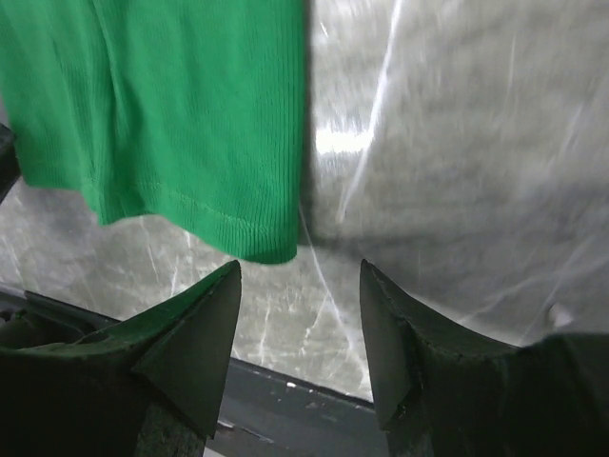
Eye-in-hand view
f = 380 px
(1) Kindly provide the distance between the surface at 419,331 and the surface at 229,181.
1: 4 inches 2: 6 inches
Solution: 1
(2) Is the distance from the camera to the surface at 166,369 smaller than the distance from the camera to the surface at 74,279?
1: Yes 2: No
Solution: 1
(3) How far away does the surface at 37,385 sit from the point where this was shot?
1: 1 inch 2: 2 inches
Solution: 2
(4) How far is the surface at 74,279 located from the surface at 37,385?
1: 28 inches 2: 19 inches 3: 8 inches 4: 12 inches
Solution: 4
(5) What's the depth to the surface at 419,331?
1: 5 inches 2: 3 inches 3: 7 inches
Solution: 2
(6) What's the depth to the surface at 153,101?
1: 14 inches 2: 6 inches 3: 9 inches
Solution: 2
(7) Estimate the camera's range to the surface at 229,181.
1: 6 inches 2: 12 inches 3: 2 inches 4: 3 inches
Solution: 1
